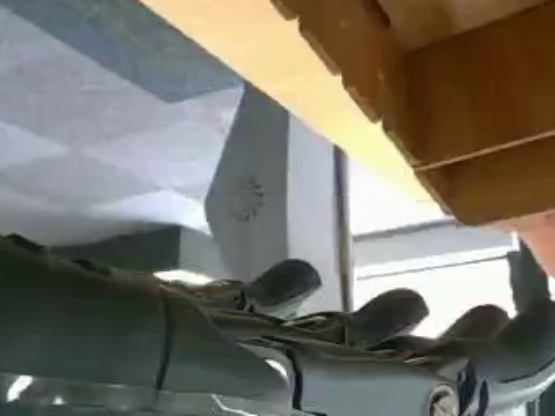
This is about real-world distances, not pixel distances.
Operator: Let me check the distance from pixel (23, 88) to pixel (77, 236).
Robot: Around 171.7cm.
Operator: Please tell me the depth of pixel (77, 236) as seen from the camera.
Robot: Maybe 377.7cm.
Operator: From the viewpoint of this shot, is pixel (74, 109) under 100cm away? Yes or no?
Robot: no
